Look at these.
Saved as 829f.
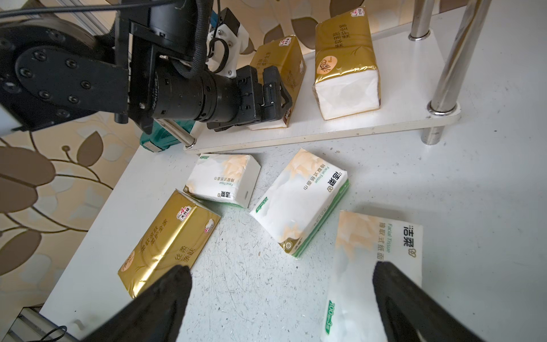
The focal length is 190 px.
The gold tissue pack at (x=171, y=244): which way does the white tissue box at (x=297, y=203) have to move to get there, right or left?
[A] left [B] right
[A] left
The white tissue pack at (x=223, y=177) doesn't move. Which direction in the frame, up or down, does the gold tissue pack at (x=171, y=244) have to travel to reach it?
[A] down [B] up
[B] up
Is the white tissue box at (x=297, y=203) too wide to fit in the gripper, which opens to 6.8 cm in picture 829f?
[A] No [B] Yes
[B] Yes
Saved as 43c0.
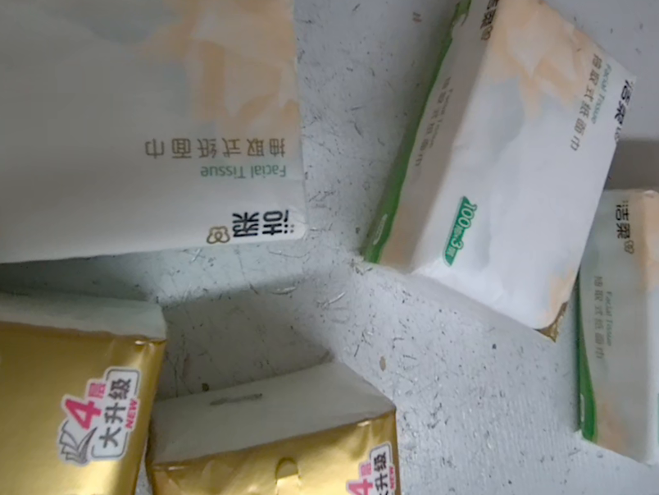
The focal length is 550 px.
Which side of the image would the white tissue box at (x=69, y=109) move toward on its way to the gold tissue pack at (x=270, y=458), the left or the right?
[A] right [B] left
[A] right
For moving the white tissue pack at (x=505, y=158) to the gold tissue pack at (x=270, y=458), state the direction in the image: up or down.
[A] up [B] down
[B] down
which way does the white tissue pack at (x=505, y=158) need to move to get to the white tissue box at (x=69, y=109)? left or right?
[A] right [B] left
[B] left
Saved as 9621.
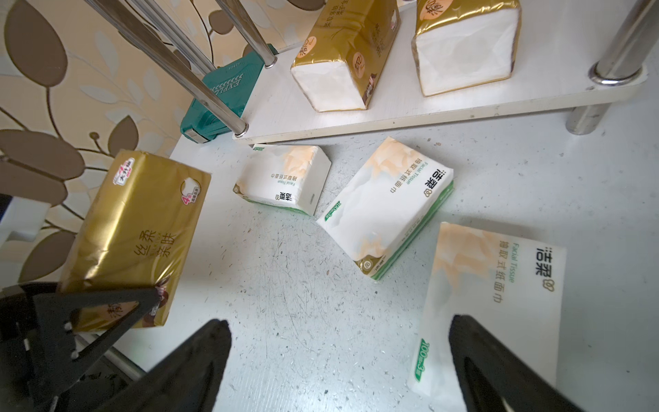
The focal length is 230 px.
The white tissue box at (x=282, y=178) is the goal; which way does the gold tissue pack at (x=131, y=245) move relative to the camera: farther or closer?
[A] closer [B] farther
[B] farther
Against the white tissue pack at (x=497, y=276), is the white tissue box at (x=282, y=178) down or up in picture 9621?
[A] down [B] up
[B] up
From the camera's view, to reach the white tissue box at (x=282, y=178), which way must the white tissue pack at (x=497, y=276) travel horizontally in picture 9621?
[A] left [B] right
[A] left
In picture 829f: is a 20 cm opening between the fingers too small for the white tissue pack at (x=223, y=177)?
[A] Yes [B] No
[B] No
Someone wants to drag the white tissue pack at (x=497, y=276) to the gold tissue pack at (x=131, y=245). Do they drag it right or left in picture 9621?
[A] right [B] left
[B] left
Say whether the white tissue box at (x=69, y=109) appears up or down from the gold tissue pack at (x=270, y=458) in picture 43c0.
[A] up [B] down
[A] up
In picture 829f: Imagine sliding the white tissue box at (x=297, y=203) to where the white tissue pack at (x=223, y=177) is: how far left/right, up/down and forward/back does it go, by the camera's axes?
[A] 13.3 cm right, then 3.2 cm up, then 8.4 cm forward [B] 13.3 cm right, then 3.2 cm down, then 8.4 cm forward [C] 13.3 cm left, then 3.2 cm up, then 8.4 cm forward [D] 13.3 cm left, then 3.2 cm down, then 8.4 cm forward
[C] 13.3 cm left, then 3.2 cm up, then 8.4 cm forward
